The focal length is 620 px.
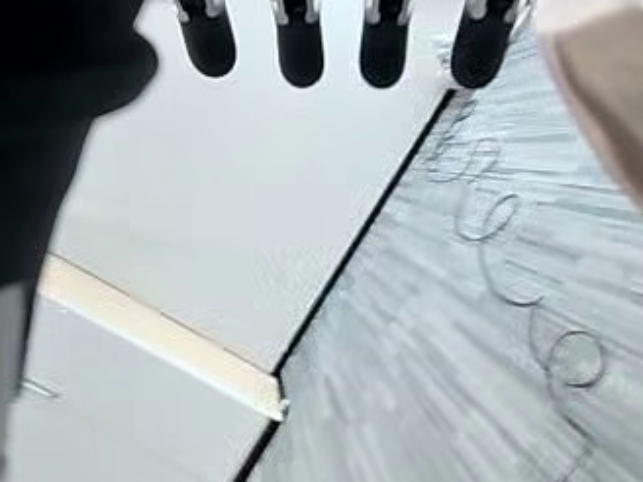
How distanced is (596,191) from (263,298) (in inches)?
56.27

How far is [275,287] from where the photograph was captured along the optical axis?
8.028ft

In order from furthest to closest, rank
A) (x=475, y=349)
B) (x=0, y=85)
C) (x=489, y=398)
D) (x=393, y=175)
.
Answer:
(x=393, y=175)
(x=475, y=349)
(x=489, y=398)
(x=0, y=85)

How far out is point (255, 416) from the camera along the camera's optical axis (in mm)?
2206

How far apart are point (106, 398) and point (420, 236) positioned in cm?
119.2

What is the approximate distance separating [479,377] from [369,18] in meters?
1.260

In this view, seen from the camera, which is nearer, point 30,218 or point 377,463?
point 30,218

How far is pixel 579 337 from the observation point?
1140 millimetres

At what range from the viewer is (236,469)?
223.7cm

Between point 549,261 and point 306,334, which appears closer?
point 549,261

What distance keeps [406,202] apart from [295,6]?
2115 mm

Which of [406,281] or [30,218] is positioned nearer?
[30,218]

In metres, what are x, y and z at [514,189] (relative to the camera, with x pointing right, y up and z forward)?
(0.496, 0.138, 1.620)

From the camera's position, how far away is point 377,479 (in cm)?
149.1

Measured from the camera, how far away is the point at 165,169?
2307 mm

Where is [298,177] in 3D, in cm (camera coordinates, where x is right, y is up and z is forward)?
(-8.7, 24.9, 237.3)

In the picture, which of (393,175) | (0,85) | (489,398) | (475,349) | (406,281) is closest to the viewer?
(0,85)

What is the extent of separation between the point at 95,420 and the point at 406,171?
4.747 feet

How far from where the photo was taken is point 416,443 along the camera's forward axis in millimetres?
1428

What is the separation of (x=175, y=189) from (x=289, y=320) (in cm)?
68.3

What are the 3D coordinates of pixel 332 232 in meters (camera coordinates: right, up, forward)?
(0.041, 0.038, 2.431)

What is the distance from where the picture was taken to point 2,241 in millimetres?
75

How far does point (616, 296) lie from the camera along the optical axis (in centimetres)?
111.1
